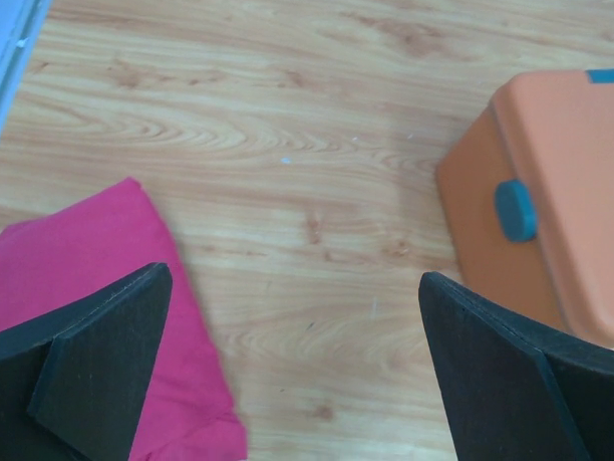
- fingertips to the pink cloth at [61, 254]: 10.3 in
